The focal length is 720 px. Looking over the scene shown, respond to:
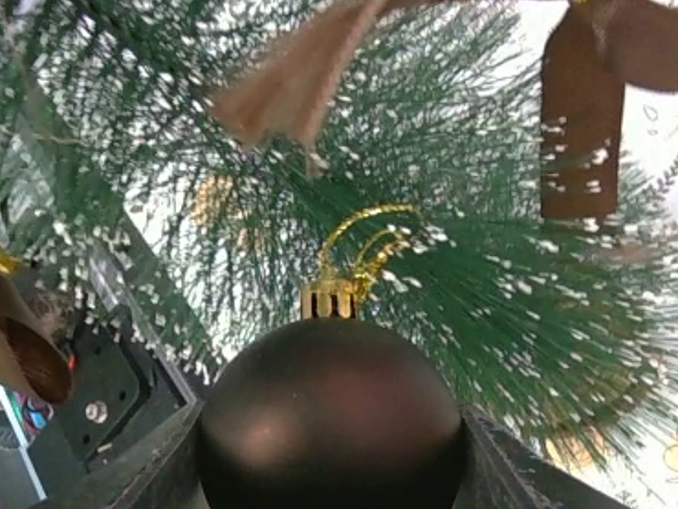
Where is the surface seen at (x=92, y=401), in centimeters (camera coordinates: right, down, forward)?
(-15.7, 9.4, 44.9)

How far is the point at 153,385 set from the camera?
1.416 feet

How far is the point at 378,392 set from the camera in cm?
11.6

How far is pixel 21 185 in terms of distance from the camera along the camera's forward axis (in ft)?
0.445

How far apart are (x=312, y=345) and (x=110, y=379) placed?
35.7 cm

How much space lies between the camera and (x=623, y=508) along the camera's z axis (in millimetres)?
87

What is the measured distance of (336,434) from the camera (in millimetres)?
112

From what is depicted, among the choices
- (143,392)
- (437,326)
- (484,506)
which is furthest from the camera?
(143,392)

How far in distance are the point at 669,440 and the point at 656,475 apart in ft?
0.049

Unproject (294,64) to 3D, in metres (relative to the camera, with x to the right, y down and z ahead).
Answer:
(-0.006, -0.026, 0.104)

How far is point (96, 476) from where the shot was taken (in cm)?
9.9

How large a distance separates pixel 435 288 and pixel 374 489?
2.48 inches

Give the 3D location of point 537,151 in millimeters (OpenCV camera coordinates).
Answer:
(44, -23, 163)

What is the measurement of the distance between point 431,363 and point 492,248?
0.044 m

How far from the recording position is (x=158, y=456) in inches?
4.19

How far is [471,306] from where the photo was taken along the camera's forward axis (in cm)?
16.6

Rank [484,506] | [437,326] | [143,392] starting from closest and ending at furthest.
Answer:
[484,506]
[437,326]
[143,392]

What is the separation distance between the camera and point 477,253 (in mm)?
162

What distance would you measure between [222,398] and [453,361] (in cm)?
6.9

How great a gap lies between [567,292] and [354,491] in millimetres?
84

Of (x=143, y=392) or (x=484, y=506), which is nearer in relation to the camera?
(x=484, y=506)
